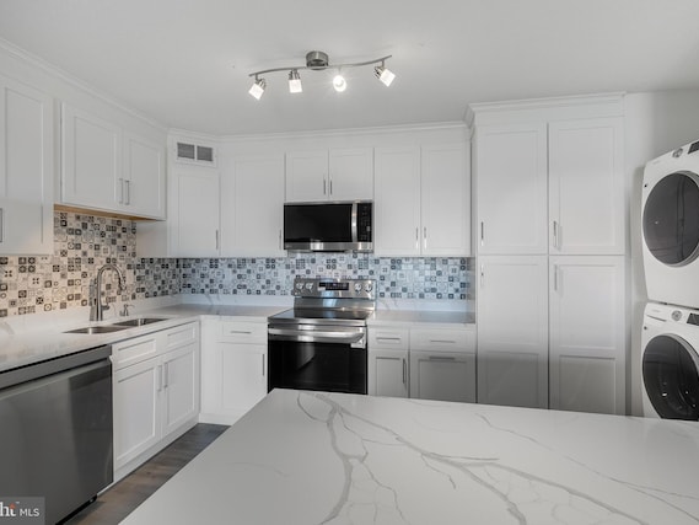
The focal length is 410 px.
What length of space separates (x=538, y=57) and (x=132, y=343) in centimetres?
275

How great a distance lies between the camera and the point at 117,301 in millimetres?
3121

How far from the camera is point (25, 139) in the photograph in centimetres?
212

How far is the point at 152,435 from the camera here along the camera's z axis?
8.63 feet

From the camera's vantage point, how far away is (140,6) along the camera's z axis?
1.69 meters

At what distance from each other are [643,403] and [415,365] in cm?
131

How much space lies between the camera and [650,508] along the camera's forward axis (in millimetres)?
647

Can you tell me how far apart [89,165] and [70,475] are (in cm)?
173

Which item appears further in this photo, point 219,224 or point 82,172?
point 219,224

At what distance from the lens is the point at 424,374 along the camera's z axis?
2.82m

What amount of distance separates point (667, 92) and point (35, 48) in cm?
357

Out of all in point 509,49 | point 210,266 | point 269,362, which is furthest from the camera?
point 210,266

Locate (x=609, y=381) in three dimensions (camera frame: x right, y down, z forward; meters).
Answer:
(1.64, 0.75, 2.56)

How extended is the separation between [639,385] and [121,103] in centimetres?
372

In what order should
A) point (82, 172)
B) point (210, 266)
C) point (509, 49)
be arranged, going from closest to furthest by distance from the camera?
point (509, 49) → point (82, 172) → point (210, 266)

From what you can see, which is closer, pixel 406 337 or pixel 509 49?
pixel 509 49

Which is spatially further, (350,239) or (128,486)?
(350,239)

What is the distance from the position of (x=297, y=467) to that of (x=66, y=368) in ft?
5.71

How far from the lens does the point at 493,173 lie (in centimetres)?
275

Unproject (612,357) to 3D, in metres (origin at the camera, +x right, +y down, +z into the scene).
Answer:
(1.65, 0.59, 2.56)

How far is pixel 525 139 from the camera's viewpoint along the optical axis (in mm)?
2700

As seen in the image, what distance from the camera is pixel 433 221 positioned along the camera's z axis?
123 inches

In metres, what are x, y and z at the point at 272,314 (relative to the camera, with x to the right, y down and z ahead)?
(-0.61, 0.41, 3.23)
